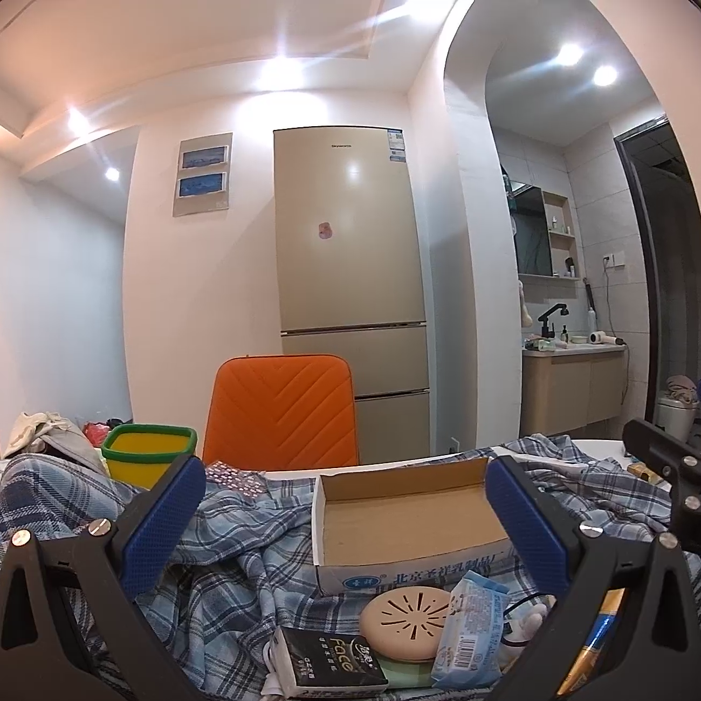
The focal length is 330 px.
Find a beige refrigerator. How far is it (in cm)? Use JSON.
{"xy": [351, 300], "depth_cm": 114.0}
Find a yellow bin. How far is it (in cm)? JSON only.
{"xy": [133, 444], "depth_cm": 41.8}
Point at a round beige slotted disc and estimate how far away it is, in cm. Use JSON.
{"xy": [403, 622], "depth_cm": 17.8}
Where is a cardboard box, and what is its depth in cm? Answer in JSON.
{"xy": [399, 527], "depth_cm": 34.1}
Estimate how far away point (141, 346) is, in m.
1.549
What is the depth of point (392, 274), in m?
1.150
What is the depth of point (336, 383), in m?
0.706
